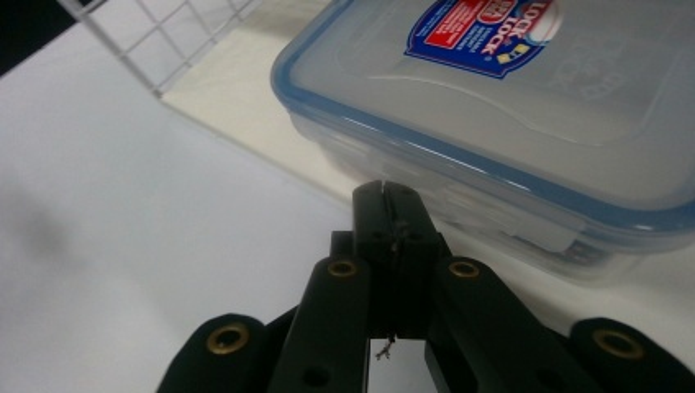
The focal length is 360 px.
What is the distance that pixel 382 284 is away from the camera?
0.079 m

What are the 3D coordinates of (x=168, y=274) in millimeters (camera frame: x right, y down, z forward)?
(-85, 37, 169)

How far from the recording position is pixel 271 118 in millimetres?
186

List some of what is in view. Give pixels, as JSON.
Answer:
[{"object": "clear food box", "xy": [526, 107]}]

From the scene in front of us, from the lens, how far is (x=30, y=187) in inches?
9.27

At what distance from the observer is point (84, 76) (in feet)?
0.988

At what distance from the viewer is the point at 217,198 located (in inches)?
7.32

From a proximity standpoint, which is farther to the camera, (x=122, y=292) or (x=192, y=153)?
(x=192, y=153)

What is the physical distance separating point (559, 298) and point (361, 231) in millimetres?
71

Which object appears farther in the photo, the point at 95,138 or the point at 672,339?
the point at 95,138

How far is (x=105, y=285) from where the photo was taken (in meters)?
0.175

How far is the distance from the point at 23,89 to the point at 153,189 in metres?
0.232

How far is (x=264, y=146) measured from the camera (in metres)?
0.177

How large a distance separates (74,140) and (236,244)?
17.8cm

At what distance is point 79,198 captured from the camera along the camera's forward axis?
0.216m

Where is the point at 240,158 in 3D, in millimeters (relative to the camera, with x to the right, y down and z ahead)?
(-59, -21, 197)

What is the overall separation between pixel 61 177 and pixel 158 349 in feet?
0.513

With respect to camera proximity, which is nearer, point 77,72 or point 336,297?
point 336,297
